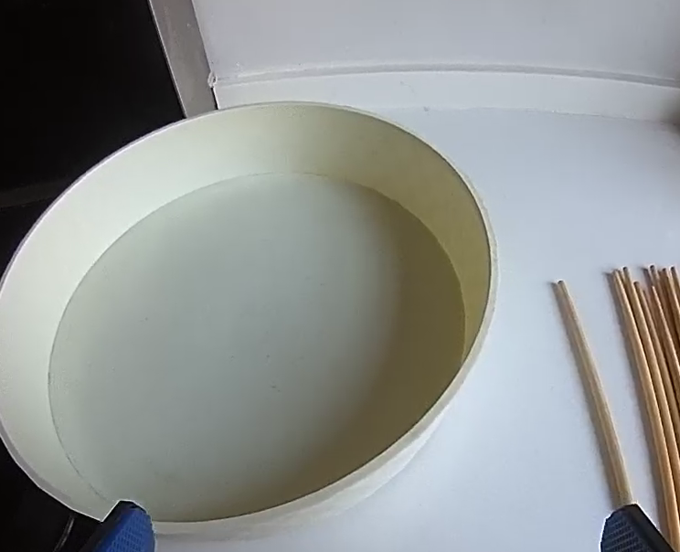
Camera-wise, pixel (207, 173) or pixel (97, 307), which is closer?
Pixel (97, 307) is nearer the lens.
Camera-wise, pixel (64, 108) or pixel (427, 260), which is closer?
Pixel (427, 260) is nearer the lens.
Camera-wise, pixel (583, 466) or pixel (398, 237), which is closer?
Pixel (583, 466) is nearer the lens.
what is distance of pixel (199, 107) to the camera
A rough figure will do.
Estimated at 466 mm.
